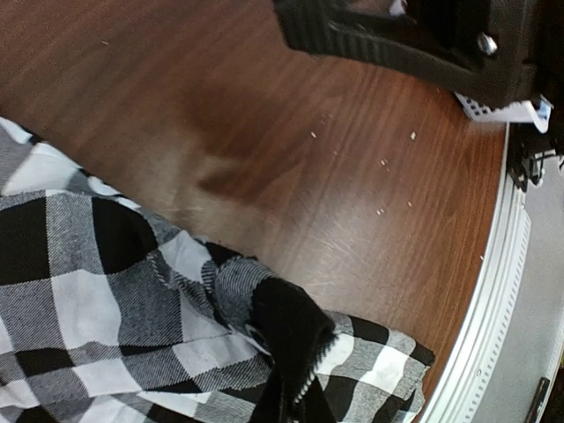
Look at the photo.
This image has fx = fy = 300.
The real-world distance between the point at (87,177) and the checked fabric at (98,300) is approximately 7cm.
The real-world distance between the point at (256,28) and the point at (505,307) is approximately 47cm.
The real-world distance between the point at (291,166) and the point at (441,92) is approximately 25cm.
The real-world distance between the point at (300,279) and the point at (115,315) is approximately 13cm.
